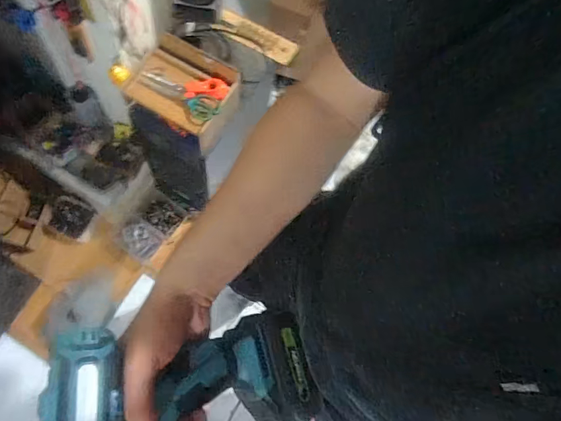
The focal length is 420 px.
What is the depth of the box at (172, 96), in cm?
103.4
